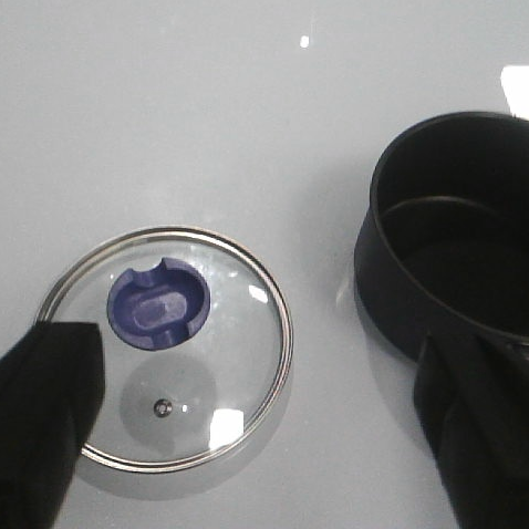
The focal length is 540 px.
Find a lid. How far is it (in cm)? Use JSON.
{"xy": [190, 312], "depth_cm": 32.6}
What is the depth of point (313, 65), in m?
0.533
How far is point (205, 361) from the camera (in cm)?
36.4
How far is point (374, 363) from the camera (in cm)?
36.8
